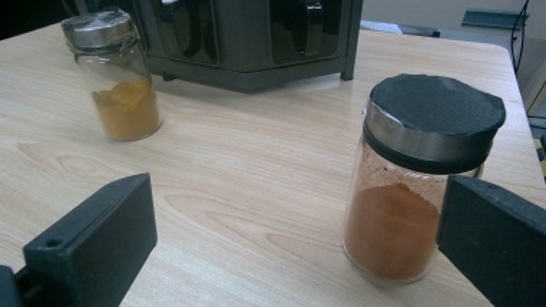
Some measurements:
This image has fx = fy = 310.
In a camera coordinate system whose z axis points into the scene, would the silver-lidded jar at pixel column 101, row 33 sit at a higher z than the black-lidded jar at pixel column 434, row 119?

Yes.

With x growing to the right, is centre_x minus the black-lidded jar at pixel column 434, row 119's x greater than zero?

No.

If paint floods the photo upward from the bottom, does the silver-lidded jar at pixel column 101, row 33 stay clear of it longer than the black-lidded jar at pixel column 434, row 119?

Yes.

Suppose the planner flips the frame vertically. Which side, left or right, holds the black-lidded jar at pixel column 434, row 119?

Right.

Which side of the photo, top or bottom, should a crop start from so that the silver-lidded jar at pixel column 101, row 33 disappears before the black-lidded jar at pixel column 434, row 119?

Top.

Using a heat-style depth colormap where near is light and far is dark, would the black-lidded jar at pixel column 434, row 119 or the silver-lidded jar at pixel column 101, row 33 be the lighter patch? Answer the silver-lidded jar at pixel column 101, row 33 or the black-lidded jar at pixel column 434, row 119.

The black-lidded jar.

